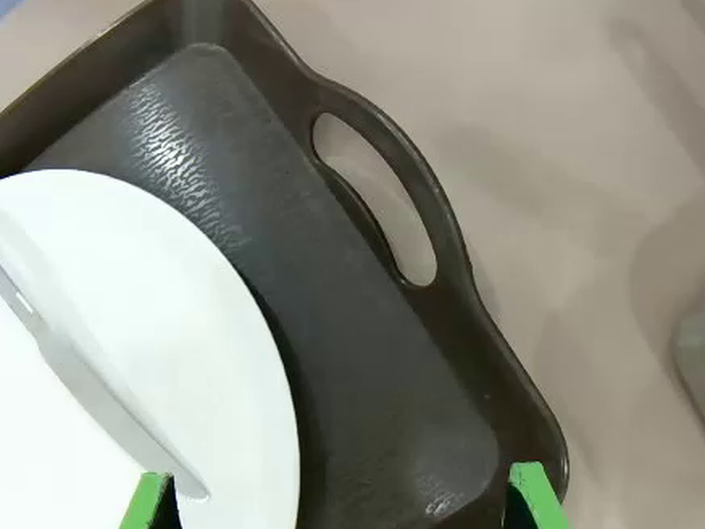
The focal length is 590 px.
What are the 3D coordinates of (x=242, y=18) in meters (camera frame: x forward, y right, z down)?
(0.253, -0.050, -0.115)

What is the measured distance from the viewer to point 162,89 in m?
0.268

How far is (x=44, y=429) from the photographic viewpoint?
0.748 feet

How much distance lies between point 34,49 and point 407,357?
0.266 metres

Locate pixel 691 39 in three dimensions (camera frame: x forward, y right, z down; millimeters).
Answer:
(255, 176, -121)

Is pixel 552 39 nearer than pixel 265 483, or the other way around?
pixel 265 483

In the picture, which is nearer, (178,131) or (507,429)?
(507,429)

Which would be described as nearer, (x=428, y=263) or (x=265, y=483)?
(x=265, y=483)

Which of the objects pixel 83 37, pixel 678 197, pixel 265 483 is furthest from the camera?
pixel 83 37

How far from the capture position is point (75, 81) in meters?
0.250

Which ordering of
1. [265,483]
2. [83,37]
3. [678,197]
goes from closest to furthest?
1. [265,483]
2. [678,197]
3. [83,37]

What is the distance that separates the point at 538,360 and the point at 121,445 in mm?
177

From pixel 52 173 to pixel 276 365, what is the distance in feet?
0.456

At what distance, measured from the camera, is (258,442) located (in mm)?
213

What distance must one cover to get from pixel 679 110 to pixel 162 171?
9.80 inches

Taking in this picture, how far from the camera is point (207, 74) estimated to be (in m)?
0.266

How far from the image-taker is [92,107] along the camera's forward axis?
0.263m

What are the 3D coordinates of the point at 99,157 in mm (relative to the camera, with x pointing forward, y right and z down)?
(263, -122, -54)

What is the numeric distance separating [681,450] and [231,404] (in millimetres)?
192

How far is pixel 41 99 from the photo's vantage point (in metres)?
0.246

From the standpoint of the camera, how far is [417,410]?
0.228 meters

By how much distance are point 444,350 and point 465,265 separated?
40 millimetres

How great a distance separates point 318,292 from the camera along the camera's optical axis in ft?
0.797
